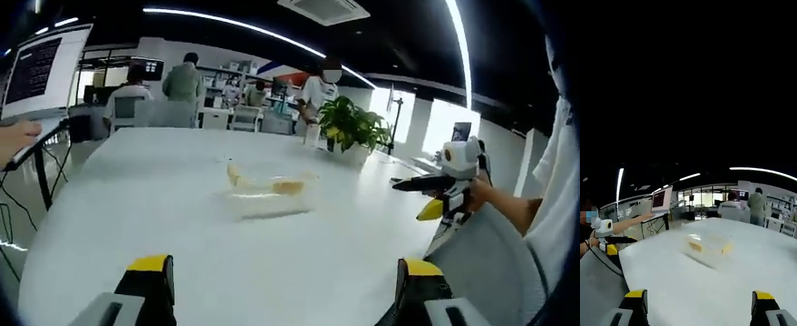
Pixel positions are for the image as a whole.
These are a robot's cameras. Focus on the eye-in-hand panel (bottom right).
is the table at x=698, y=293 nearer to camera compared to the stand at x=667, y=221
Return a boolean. True
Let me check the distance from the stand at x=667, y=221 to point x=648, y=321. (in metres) The 3D distance between the stand at x=667, y=221 and point x=648, y=321 comes to 0.936m.
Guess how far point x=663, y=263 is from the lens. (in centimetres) Point x=663, y=263 lies at roughly 34.9cm from the camera.
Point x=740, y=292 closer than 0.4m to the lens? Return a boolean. True
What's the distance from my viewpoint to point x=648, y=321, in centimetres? In camera coordinates, point x=648, y=321 has a depth of 14.1cm.
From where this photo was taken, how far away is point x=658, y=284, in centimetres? Seen from the camera, point x=658, y=284 lies at a depth of 25.2cm.
